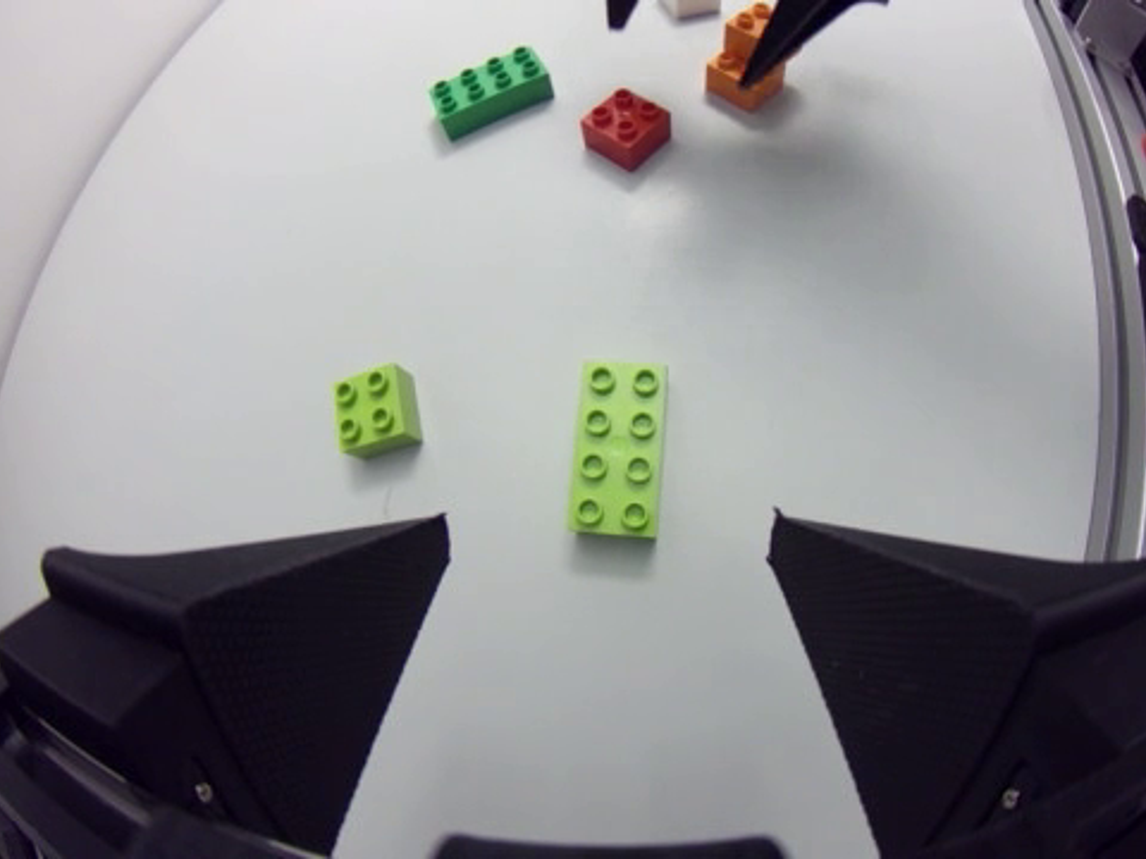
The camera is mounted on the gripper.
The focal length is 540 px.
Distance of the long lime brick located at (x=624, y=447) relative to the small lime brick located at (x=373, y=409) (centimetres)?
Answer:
10.1 centimetres
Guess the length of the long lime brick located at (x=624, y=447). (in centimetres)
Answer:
6.2 centimetres
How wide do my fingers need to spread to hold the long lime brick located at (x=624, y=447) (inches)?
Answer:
1.2 inches
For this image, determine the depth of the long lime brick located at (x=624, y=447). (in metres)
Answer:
0.191 metres
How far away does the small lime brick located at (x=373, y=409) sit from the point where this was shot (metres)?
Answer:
0.204 metres
